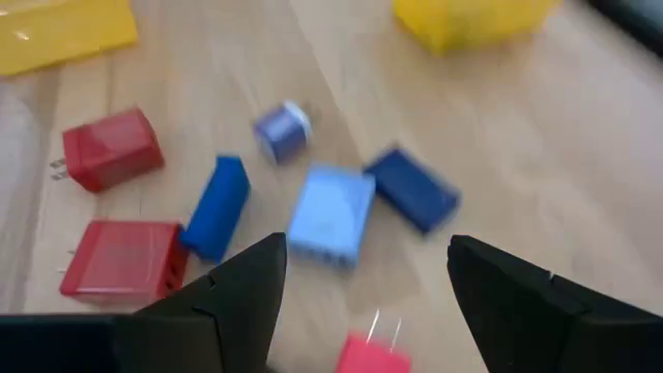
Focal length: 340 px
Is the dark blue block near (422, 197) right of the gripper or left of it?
right

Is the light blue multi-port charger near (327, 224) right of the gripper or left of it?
left

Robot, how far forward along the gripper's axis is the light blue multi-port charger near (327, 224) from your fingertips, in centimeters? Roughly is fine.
~8cm

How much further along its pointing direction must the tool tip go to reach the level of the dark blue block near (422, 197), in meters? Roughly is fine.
~0.11m

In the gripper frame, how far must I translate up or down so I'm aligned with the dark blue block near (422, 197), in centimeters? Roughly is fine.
down 3cm

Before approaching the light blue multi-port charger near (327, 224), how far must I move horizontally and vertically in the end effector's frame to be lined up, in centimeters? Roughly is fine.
left 1cm / down 3cm

